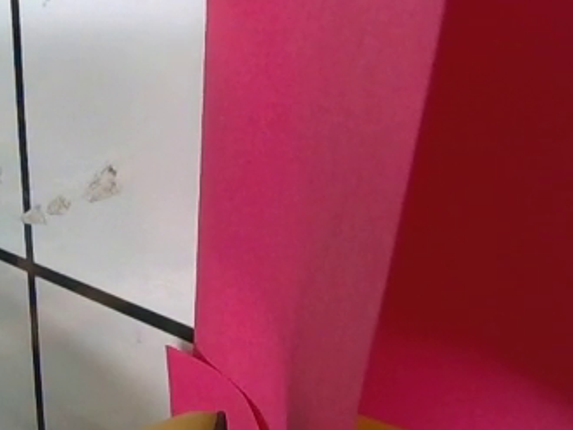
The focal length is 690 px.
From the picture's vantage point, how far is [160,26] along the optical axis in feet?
0.470

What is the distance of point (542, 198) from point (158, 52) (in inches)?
3.34

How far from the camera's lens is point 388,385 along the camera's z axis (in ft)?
0.395

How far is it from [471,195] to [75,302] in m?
0.118

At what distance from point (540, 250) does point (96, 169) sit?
0.107 meters

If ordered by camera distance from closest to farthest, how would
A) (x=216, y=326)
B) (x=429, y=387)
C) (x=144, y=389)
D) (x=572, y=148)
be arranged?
(x=572, y=148), (x=429, y=387), (x=216, y=326), (x=144, y=389)

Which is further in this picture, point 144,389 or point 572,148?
point 144,389

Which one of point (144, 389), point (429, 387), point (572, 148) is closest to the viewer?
point (572, 148)

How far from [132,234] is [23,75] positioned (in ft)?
0.185

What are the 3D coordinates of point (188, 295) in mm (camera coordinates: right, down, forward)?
(-22, 18, 155)

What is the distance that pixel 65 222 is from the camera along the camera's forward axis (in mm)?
179

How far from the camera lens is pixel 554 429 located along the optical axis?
0.106 m

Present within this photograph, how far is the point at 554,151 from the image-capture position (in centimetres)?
9.8

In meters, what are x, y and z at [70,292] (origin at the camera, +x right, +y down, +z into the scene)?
(-0.059, 0.021, 0.184)

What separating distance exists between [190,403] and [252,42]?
8.5 cm

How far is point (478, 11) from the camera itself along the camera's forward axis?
0.100 m

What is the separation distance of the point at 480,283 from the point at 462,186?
0.015 meters

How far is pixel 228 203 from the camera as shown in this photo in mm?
134

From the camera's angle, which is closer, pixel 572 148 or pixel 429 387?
pixel 572 148

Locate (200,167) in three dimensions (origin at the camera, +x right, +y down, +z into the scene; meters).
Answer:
(-0.018, -0.010, 0.144)

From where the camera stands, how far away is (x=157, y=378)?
0.551ft

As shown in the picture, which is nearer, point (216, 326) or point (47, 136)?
point (216, 326)

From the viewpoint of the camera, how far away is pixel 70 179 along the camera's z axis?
17.4cm
